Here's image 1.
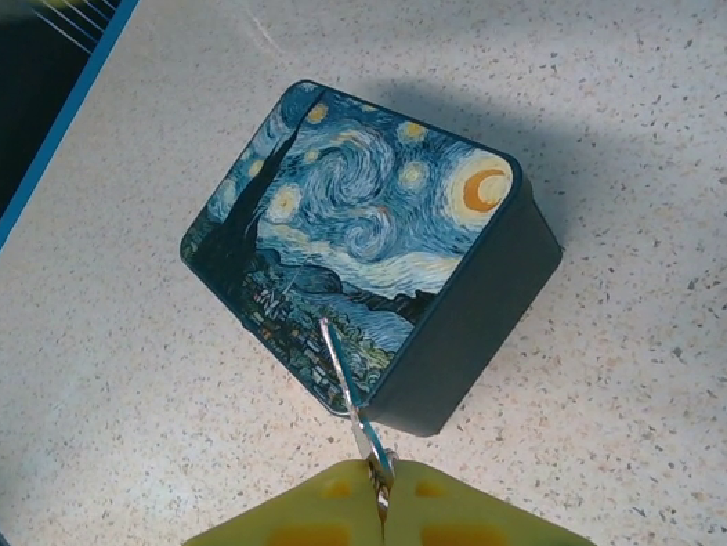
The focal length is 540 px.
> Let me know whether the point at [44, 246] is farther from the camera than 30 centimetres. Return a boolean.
True
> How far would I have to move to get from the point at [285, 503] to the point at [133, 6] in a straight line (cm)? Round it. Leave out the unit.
83
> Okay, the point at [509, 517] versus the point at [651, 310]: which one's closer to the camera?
point at [509, 517]
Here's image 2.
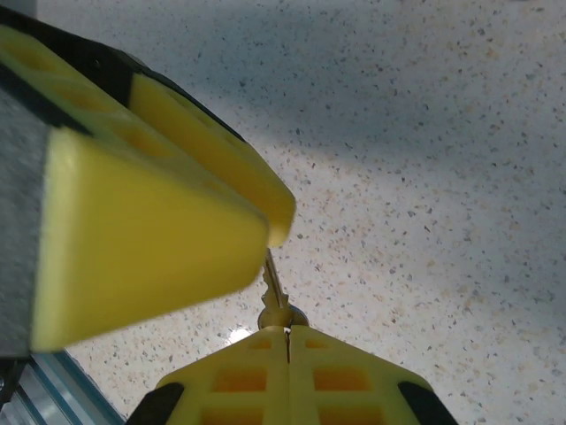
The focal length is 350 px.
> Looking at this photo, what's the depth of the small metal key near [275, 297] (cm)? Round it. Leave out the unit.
10
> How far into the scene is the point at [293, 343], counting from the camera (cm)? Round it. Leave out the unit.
8
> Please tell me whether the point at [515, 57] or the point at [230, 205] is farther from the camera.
point at [515, 57]
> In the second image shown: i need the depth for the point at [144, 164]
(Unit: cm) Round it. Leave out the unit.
5
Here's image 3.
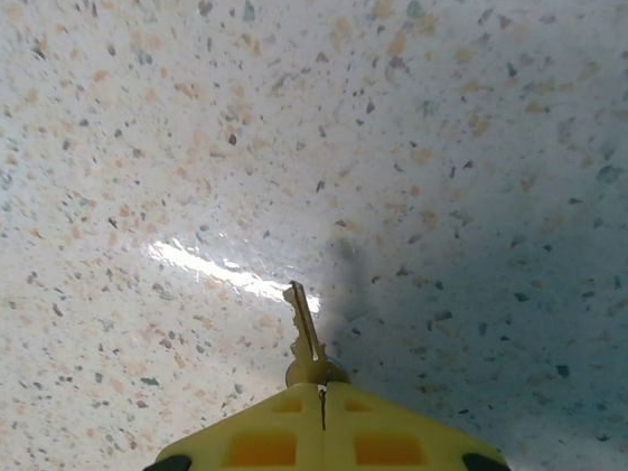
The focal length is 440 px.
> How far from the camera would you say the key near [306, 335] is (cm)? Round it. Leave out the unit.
10
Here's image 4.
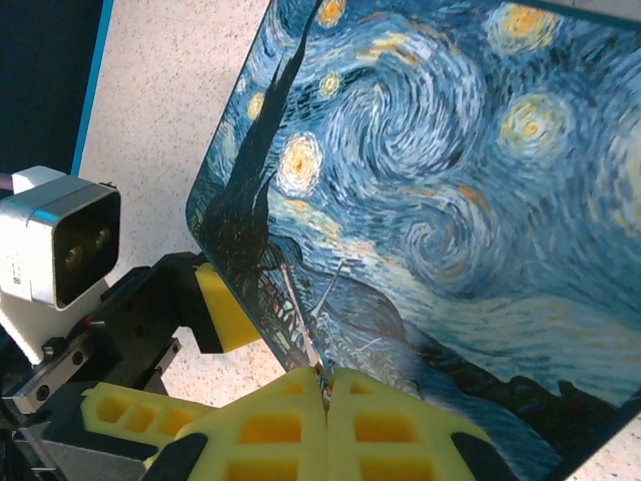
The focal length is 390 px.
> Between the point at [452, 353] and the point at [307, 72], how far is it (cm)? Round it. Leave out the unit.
11
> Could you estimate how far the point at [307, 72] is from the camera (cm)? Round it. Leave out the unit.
14
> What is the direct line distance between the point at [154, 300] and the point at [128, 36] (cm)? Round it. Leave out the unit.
41
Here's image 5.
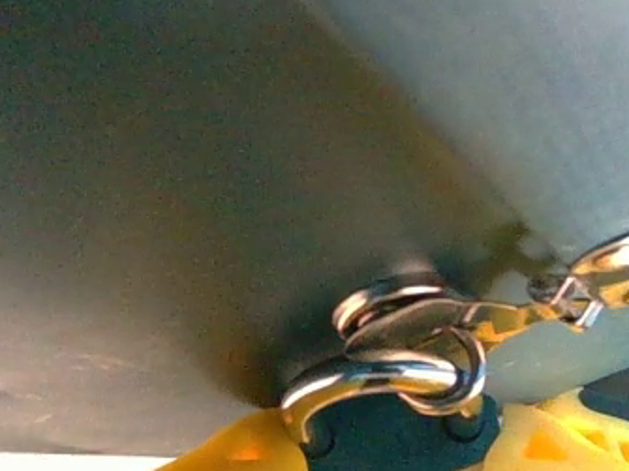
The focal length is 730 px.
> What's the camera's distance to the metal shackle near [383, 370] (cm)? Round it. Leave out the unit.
7
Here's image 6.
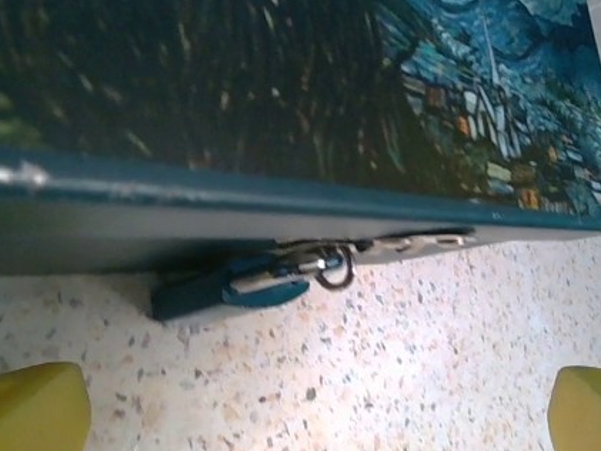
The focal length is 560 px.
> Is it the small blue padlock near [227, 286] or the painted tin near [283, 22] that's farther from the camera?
small blue padlock
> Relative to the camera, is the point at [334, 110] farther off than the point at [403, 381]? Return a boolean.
False
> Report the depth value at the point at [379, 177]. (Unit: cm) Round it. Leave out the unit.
6
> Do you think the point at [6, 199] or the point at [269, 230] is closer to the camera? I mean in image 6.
point at [6, 199]
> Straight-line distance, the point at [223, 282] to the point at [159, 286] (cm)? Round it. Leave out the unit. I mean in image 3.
2
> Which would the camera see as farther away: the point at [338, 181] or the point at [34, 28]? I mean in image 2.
point at [338, 181]
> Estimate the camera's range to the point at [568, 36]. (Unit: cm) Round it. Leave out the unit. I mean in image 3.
7
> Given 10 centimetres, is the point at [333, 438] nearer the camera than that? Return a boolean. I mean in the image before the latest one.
True
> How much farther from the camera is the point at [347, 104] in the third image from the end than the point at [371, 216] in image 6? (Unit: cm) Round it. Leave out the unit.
6
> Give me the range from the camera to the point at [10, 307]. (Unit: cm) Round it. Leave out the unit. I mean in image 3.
13
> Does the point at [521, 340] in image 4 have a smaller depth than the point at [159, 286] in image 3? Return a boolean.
True
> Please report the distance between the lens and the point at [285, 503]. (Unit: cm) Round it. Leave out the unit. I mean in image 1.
7
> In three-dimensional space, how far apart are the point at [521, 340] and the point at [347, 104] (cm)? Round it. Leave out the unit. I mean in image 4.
9
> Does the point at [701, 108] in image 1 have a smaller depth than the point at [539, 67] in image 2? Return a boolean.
False
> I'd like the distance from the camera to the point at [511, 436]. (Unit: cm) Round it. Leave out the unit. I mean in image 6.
22
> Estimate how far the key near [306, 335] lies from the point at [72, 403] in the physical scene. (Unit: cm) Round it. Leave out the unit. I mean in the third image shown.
8
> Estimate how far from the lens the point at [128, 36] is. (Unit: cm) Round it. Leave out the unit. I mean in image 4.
47
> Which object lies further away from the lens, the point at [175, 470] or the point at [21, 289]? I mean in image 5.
point at [175, 470]
